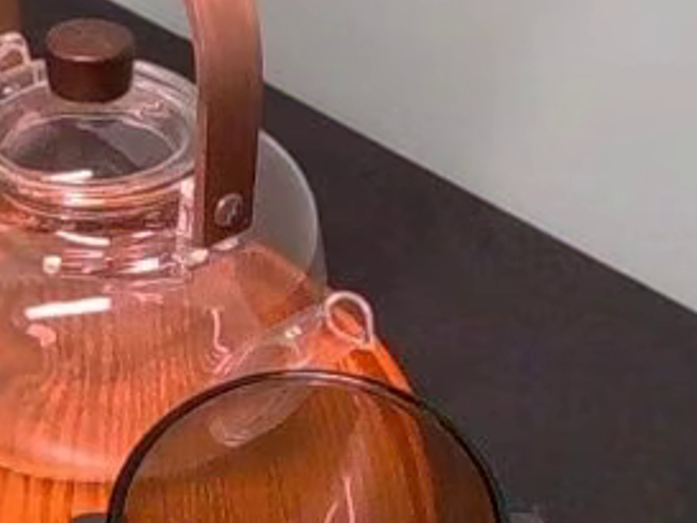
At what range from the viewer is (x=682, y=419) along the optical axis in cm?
35.9

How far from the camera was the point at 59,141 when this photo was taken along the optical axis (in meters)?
0.28

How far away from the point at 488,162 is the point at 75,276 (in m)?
0.25

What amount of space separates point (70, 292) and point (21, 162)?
4.1cm

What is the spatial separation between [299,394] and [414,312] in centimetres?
20.6

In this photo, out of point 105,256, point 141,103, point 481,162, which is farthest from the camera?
point 481,162

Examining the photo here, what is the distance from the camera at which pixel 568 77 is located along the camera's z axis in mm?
423

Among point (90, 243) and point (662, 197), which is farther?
point (662, 197)

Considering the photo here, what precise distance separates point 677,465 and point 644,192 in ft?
0.41

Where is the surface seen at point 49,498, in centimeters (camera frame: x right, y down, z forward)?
(-9.0, 7.1, 29.6)

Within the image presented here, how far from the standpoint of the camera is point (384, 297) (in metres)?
0.40

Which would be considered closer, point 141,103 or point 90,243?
point 90,243

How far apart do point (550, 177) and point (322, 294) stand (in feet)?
0.57

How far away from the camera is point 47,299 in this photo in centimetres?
26.8

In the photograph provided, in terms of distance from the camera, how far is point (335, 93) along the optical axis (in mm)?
521

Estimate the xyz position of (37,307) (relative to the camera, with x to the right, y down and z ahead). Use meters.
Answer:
(-0.085, 0.012, 0.268)

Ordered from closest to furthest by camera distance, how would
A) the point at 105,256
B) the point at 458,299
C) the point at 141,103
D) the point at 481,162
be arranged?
1. the point at 105,256
2. the point at 141,103
3. the point at 458,299
4. the point at 481,162

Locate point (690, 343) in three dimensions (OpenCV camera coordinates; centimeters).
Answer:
(13.0, 3.1, 39.5)

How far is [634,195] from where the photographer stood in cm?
42.2

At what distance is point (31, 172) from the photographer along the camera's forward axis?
273mm

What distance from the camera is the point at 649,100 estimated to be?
1.319ft

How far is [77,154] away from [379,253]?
17.4cm

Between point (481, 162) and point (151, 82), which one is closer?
point (151, 82)
